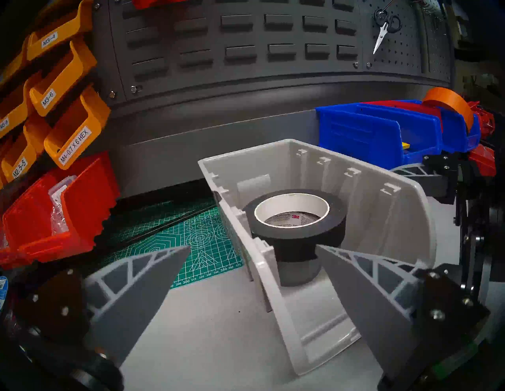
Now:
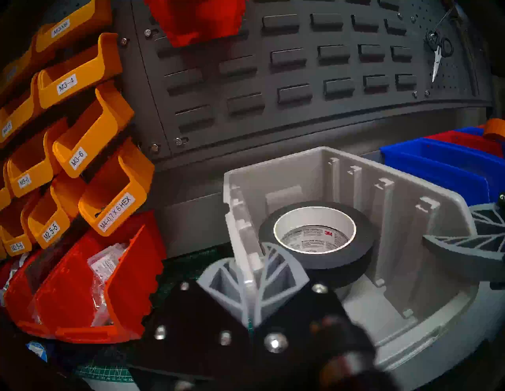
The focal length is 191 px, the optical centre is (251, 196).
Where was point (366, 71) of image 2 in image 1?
[309, 39]
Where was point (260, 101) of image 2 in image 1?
[209, 57]
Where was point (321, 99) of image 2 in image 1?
[264, 60]
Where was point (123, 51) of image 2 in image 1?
[95, 13]
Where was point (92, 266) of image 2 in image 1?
[52, 196]
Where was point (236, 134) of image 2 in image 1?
[186, 84]
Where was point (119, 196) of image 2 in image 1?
[78, 130]
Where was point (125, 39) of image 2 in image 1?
[98, 4]
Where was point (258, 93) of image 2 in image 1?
[208, 50]
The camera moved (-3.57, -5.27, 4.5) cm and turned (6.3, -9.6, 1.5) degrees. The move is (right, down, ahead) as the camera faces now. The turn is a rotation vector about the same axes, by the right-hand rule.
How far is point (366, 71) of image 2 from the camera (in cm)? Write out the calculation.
Match in image 1: (309, 39)
Lens distortion: too large to triangulate
Depth by eye ≈ 26.8 cm
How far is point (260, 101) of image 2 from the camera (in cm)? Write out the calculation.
Match in image 1: (209, 57)
Lens distortion: too large to triangulate
Depth by eye ≈ 26.1 cm
